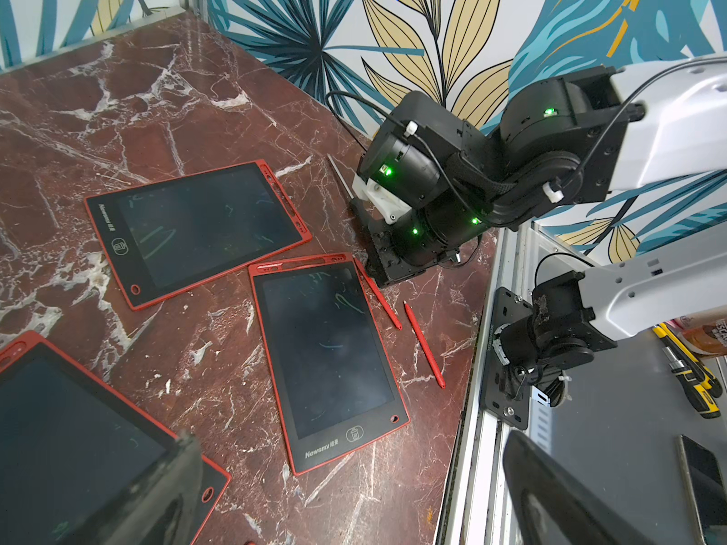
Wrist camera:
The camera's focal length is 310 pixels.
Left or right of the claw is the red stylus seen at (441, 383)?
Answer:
right
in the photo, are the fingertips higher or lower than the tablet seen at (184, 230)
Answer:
lower
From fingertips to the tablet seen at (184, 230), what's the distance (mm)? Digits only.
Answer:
355
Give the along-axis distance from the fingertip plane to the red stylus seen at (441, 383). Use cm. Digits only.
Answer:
23.4
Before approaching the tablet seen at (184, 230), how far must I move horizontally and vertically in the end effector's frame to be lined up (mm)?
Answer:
left: 202, down: 38
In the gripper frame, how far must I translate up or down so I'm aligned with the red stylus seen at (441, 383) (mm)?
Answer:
down: 216
